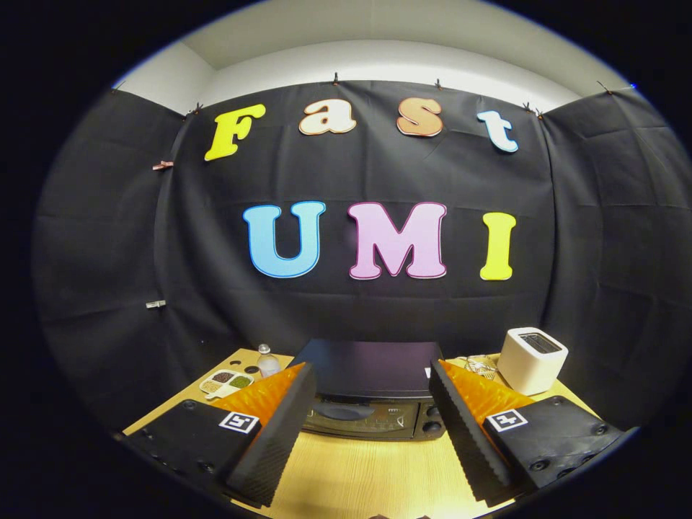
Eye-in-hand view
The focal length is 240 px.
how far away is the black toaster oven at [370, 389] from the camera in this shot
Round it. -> It's 34 centimeters away.
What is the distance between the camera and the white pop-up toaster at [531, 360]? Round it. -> Its depth is about 39 centimeters.
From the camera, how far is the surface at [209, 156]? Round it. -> 90 centimeters, roughly.
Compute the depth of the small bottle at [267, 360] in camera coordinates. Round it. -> I'd estimate 53 centimeters.
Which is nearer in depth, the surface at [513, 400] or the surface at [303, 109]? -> The surface at [513, 400] is in front.
